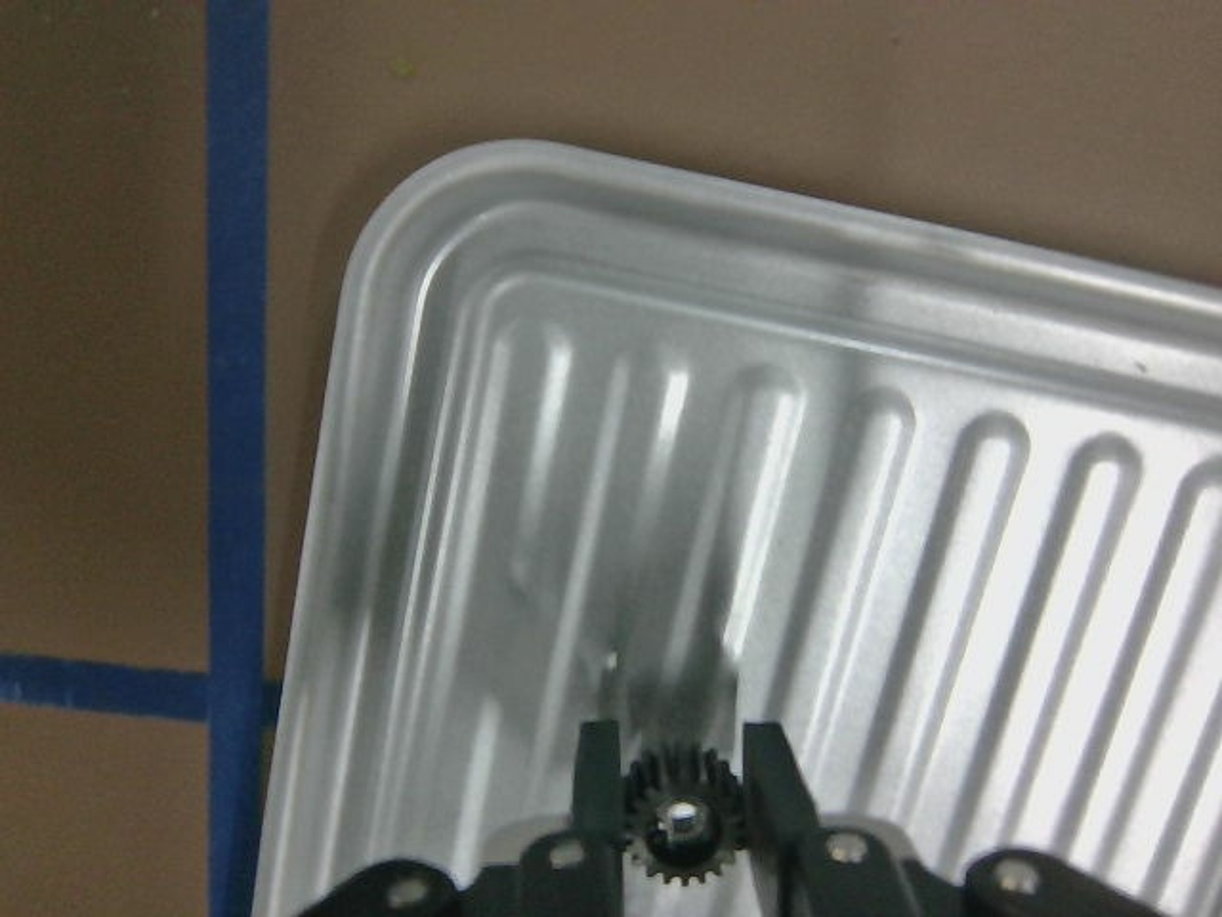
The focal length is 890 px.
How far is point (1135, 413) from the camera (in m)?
0.152
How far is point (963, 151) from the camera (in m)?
0.145
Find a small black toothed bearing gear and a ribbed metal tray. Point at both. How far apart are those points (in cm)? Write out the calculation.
Small black toothed bearing gear: pixel (680, 791), depth ≈ 13.8 cm
Ribbed metal tray: pixel (694, 453), depth ≈ 15.4 cm
Difference across the image ≈ 5.3 cm
Depth difference = 15.4 − 13.8 = 1.6 cm
Distance = √(difference across the image² + depth difference²) = √(5.3² + 1.6²) = 5.5 cm
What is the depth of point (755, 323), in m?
0.149
